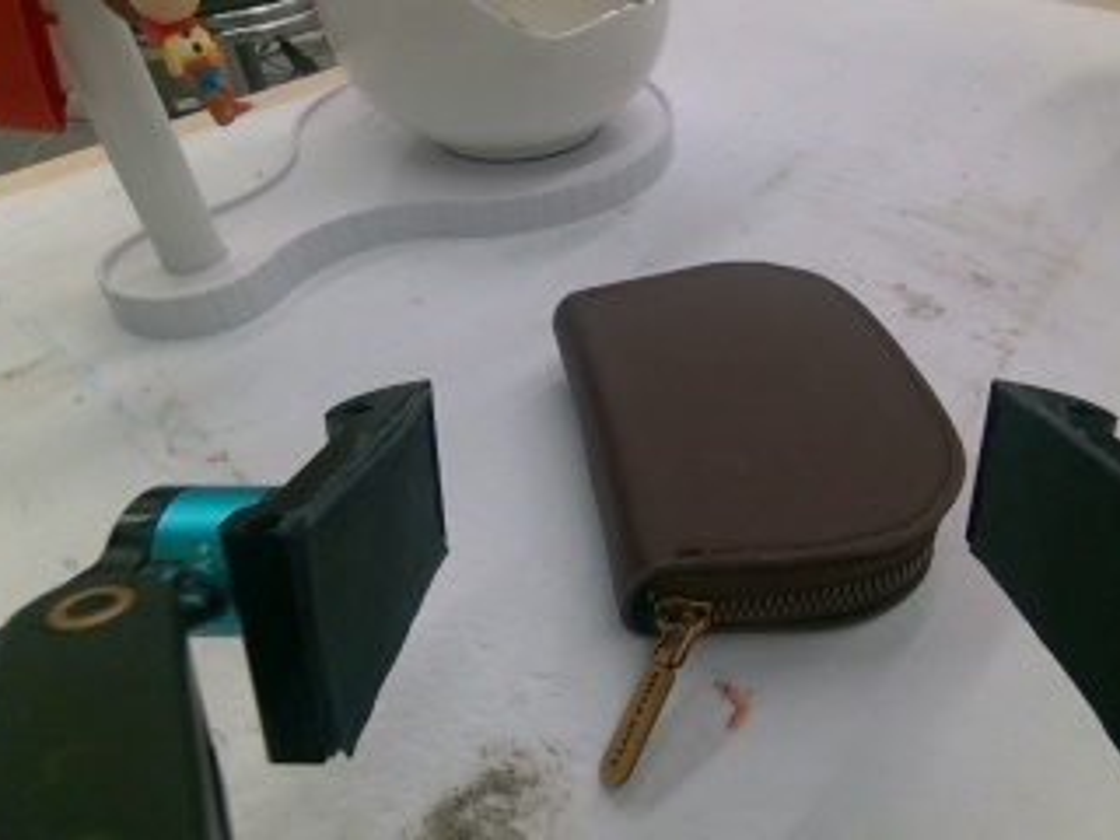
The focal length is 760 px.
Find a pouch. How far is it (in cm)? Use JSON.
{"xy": [771, 446], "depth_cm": 17.7}
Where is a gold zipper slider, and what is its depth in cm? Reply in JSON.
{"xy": [684, 617], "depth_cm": 15.7}
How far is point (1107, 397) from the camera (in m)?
0.231
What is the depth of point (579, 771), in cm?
14.9
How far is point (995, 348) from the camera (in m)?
0.249
